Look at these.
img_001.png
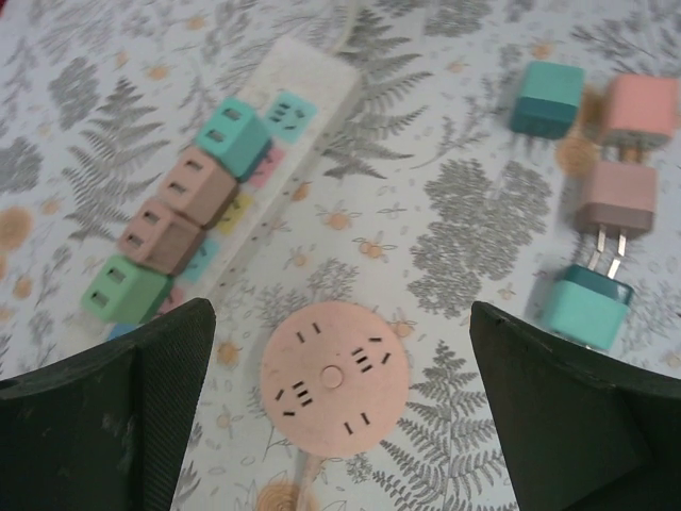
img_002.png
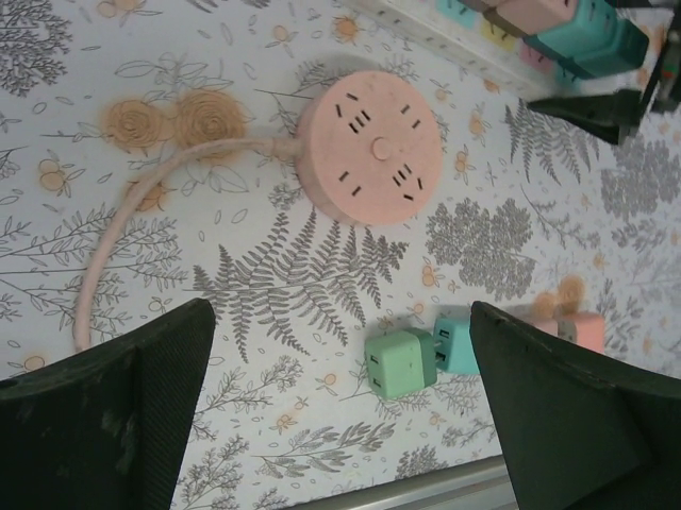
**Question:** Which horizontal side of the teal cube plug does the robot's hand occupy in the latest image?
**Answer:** left

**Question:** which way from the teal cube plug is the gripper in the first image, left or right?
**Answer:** left

